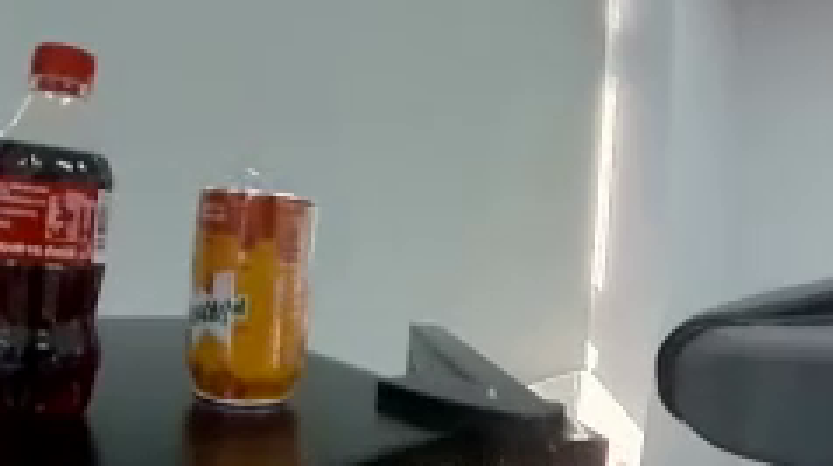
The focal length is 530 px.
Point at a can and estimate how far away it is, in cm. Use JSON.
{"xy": [257, 240], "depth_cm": 25.3}
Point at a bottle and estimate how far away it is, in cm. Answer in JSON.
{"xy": [36, 183], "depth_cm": 17.8}
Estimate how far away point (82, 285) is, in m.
0.195
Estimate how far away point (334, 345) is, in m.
0.875
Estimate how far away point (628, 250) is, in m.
1.568
